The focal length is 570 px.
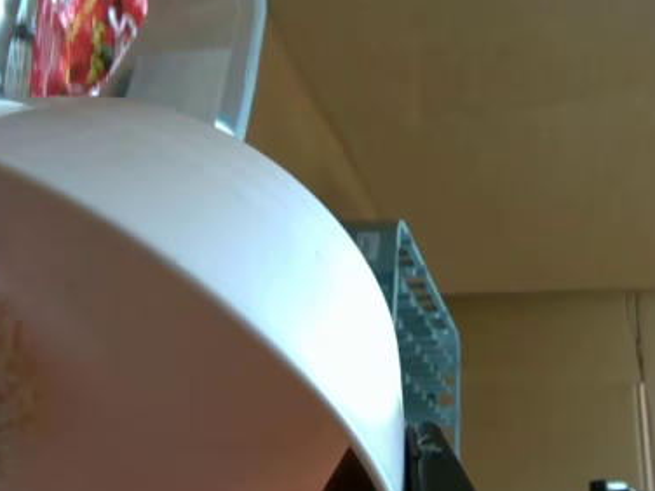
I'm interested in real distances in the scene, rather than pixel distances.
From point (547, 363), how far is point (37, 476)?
1.213 metres

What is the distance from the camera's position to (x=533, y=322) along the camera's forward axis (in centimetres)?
123.5

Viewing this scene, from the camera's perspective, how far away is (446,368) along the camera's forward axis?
3.359ft

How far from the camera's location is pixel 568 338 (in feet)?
3.927

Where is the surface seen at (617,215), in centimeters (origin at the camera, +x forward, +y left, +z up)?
(86.7, -47.1, 4.9)

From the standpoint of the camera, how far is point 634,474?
1.059m

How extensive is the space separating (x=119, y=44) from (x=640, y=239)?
906 millimetres

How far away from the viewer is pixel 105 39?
0.311 metres

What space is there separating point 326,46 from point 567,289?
81.6 centimetres

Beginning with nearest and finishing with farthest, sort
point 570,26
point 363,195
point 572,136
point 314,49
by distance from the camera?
point 570,26 → point 314,49 → point 572,136 → point 363,195

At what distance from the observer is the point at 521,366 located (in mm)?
1211

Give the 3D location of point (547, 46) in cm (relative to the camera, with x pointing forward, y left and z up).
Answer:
(57.3, -23.3, 21.1)

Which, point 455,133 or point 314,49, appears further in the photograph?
point 455,133

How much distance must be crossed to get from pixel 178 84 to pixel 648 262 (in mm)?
980

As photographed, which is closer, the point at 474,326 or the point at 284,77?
the point at 284,77

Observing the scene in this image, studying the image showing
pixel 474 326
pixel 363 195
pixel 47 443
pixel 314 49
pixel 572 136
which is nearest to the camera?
pixel 47 443

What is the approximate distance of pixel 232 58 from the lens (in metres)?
0.334

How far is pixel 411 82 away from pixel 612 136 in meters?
0.276

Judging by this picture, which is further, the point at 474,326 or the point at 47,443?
the point at 474,326

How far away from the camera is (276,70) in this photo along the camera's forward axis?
59.7 centimetres

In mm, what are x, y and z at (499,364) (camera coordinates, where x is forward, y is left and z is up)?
(1231, -385, -268)

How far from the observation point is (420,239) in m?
1.023

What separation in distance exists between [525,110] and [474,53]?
119 mm
